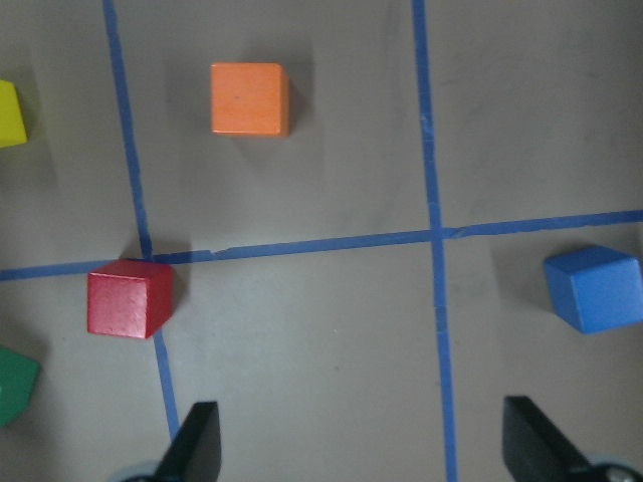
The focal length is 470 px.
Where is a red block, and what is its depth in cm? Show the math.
Pixel: (128, 291)
Edge pixels: (87, 299), (171, 299)
Span in the image = 171 - 87 = 84 px
Real span ≈ 6.4 cm
Depth = focal length · real span / span in the image = 470 · 6.4 / 84 = 35.8 cm
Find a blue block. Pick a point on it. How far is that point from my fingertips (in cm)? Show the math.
Where the fingertips would meet: pixel (357, 409), depth ≈ 16.0 cm
Blue block: pixel (595, 285), depth ≈ 34.0 cm
Ahead = object depth - fingertip depth = 34.0 - 16.0 = 18.0 cm
Right of the fingertips ≈ 18.6 cm
Down from the fingertips ≈ -2.5 cm
Distance = √(ahead² + right² + down²) = √(18.0² + 18.6² + (-2.5)²) = 26.0 cm
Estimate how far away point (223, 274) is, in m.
0.40
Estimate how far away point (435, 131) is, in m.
0.38
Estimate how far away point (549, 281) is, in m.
0.39
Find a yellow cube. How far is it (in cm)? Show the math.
Pixel: (12, 126)
Edge pixels: (13, 84), (13, 145)
Span in the image = 145 - 84 = 61 px
Real span ≈ 5.1 cm
Depth = focal length · real span / span in the image = 470 · 5.1 / 61 = 39.3 cm
